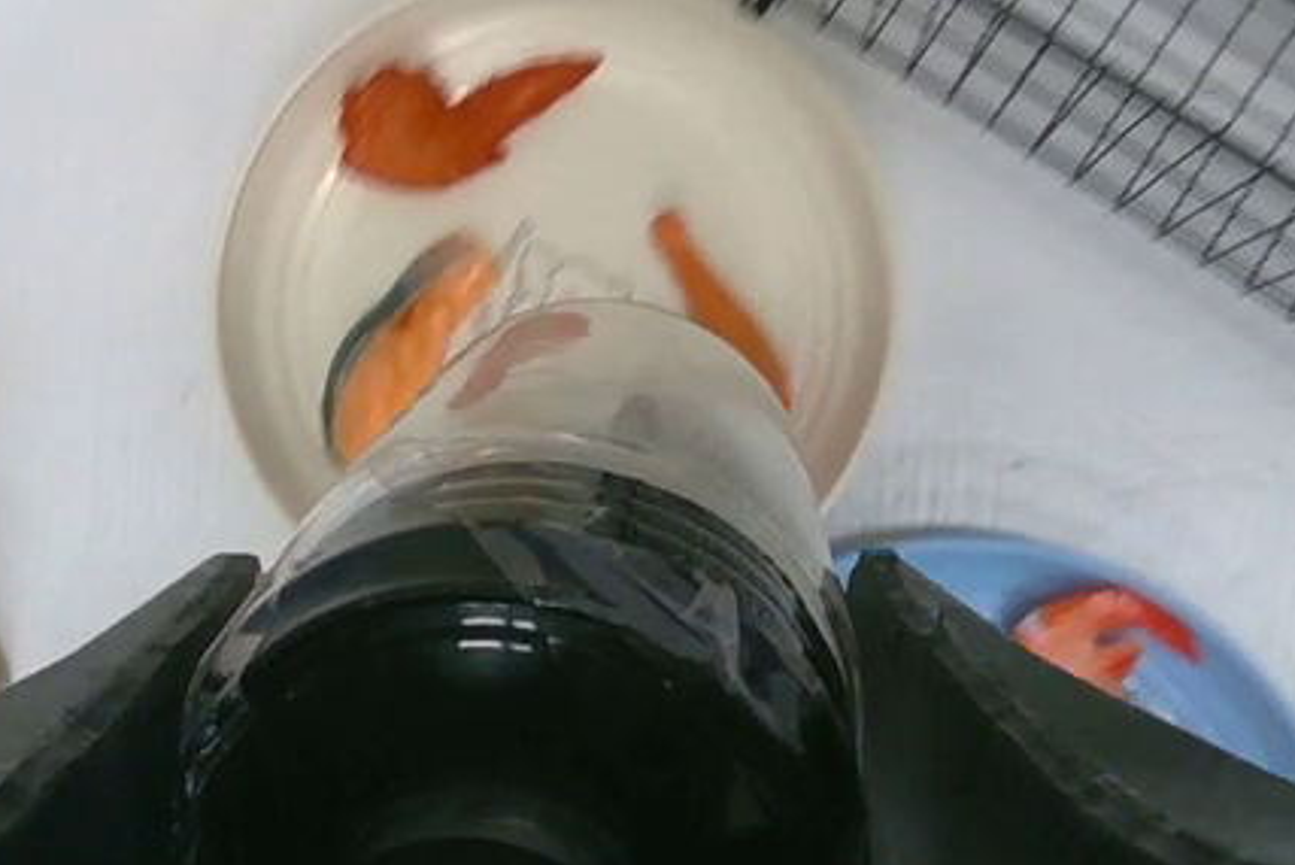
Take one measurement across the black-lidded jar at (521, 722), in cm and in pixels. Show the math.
Actual size ≈ 5.1 cm
Edges: (189, 722), (853, 722)
Apparent size = 853 - 189 = 664 px
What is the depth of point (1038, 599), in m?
0.361
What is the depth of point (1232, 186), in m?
0.373
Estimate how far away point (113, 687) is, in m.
0.100
